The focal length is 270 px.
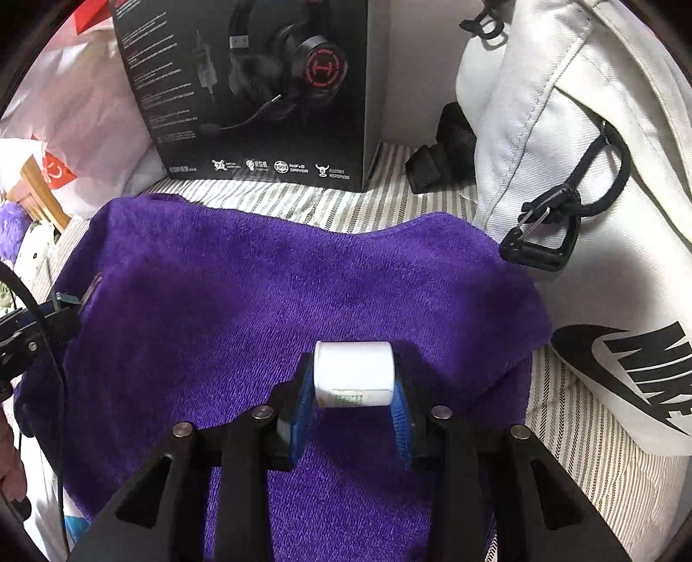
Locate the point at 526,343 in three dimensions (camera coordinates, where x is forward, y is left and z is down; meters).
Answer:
(0.094, -0.074, 0.021)

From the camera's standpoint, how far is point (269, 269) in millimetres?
139

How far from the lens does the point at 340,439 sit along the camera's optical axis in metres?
0.109

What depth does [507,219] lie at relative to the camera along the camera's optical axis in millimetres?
100

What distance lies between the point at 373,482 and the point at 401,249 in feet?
0.359

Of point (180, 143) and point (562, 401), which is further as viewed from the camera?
point (180, 143)

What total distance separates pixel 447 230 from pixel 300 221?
4.06 inches

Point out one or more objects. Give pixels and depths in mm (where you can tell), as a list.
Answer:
- white Nike bag (584, 216)
- small white bottle (353, 374): 99 mm

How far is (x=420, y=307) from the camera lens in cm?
12.3

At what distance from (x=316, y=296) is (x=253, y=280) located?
0.128 ft

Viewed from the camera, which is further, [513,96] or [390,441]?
[390,441]

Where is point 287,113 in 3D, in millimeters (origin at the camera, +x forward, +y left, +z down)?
(143, 42, -120)

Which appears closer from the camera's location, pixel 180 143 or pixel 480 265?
pixel 480 265

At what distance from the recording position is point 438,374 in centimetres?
11.8

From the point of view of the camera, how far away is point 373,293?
129 millimetres

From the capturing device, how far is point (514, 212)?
0.094m

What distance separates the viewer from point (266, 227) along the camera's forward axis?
0.130m

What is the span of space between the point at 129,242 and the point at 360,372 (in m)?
0.209
